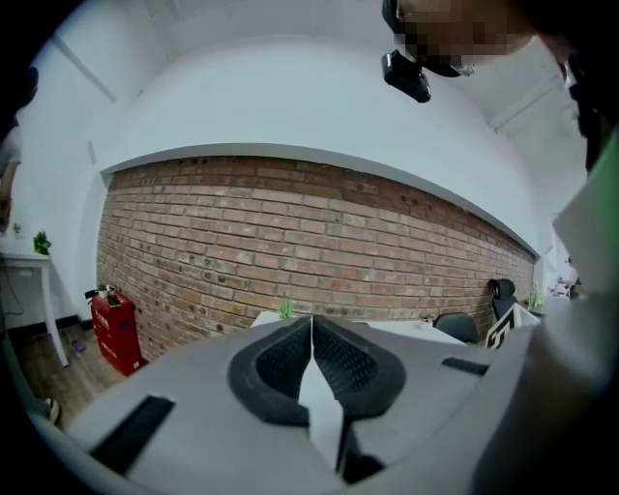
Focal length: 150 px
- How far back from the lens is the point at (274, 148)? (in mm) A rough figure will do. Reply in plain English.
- The camera sees the point at (274, 148) at a depth of 517 mm.
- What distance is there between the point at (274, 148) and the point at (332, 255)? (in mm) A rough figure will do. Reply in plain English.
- From the point at (274, 148) to the point at (332, 255) it is 508 mm.
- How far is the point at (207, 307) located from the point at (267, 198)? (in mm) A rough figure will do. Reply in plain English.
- Straight-line distance, the point at (207, 307) to the point at (267, 198): 575 mm.
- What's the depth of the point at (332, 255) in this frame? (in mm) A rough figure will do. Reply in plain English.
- Seen from the camera, the point at (332, 255) lies at a depth of 611 mm.
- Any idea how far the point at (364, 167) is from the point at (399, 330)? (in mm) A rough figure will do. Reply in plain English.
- The real-world distance between the point at (364, 167) and the point at (399, 330) is approximately 711 mm.
